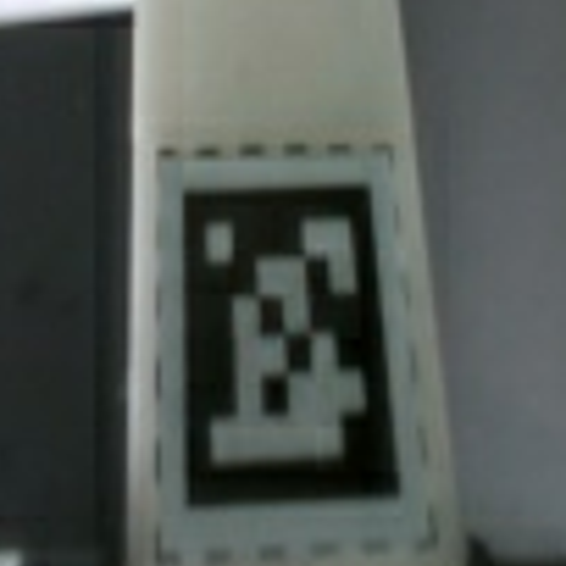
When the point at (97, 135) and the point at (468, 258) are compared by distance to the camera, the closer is the point at (97, 135).
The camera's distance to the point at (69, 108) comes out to 0.235 meters.
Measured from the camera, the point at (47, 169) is 0.247 meters away.
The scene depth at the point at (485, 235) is 0.301 meters.
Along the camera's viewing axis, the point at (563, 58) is 0.257 meters out.
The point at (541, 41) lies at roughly 0.251 meters from the camera.
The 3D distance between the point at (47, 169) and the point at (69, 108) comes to 0.017 meters.
